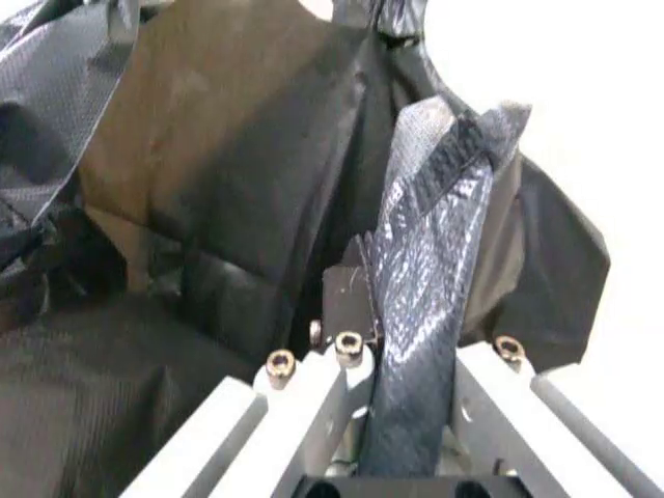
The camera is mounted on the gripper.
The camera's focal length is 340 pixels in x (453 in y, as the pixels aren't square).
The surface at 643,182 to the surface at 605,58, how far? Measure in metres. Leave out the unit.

0.059

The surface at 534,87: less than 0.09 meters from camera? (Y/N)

N

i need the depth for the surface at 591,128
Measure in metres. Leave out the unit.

0.198

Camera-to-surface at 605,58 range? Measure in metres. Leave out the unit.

0.191

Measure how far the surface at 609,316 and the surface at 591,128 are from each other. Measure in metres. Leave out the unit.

0.091

